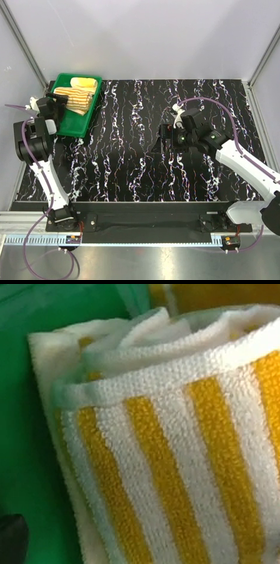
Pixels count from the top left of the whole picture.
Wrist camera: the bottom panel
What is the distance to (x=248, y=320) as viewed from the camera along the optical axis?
0.419 feet

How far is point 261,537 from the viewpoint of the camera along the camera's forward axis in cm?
13.4

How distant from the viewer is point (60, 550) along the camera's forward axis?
169 millimetres

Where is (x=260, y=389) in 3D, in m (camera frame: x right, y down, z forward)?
(0.031, -0.009, 0.122)

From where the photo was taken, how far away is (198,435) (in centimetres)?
12.4

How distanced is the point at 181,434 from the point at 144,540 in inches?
1.43

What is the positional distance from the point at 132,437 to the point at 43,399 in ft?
0.149

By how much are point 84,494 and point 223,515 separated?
0.047 m

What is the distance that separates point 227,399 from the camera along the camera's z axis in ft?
0.397

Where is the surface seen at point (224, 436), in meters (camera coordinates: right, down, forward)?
(0.023, 0.003, 0.124)

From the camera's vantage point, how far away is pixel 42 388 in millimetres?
158

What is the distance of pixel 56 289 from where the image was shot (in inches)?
6.88

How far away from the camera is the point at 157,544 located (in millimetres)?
138

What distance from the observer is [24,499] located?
0.159m

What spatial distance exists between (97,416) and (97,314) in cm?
7.5

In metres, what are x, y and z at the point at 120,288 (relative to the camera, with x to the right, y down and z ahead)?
(-0.008, -0.056, 0.201)
